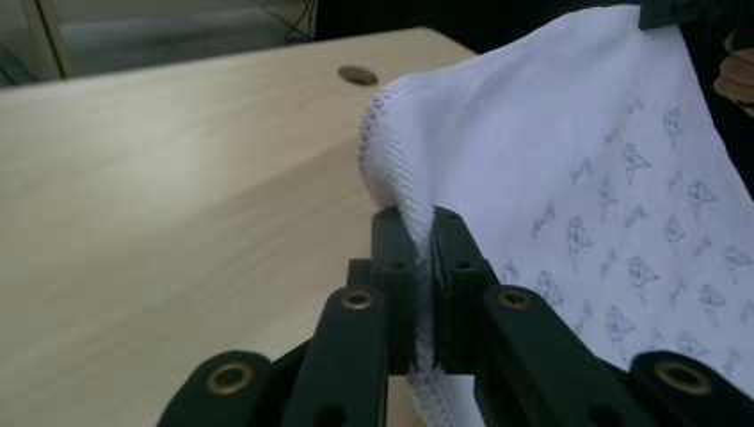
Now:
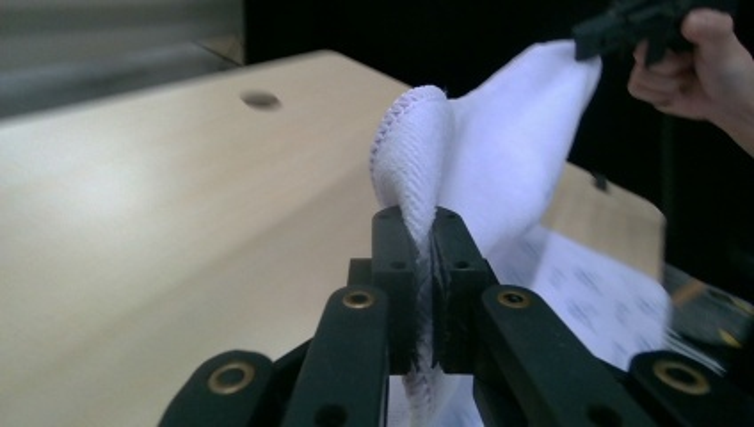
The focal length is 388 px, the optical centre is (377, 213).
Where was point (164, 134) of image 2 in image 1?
[254, 103]
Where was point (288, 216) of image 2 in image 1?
hidden
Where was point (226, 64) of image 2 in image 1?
[293, 33]
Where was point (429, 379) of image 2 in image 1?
on the gripper
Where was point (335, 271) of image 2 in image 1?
hidden
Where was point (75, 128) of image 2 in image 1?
[161, 87]
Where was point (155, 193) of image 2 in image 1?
[245, 173]
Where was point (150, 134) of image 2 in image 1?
[239, 102]
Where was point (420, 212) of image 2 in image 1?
moved
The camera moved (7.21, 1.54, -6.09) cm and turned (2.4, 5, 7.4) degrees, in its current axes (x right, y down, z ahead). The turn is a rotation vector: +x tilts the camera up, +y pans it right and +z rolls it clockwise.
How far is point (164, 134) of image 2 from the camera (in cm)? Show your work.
Same point in image 1: (254, 103)
Lens distortion: small
Without the rotation = (254, 103) rotated by (-2.4, -5, -7.4) degrees = (205, 136)
Disparity in x = 205 - 164 = 41 px
Pixels from centre = 205 - 377 = -172 px
Depth = (focal length * move right - pixels from centre * move ahead) / disparity = (388 * 7.21 - (-172) * (-6.09)) / 41 = (2797.48 - 1047.48) / 41 = 1750 / 41 = 42.7 cm
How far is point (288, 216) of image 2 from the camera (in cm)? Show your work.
Same point in image 1: hidden, so can't triangulate
Depth by eye: about 36.3 cm
